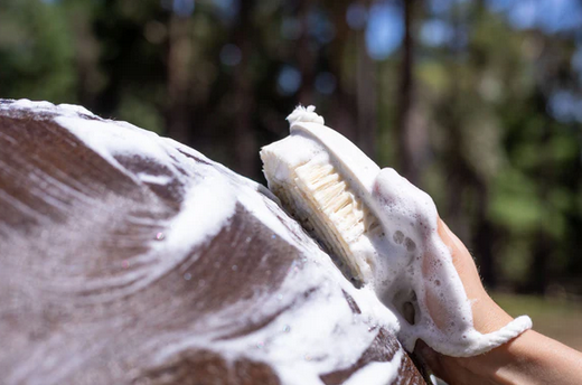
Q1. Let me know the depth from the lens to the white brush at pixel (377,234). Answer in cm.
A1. approx. 58.6 cm

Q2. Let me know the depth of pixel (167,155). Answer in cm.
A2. approx. 54.3 cm

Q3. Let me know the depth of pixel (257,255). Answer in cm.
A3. approx. 52.5 cm

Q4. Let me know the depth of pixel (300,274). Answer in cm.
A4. approx. 52.9 cm

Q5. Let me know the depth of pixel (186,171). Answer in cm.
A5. approx. 54.0 cm

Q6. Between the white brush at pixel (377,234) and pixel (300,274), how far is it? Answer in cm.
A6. approx. 7.5 cm

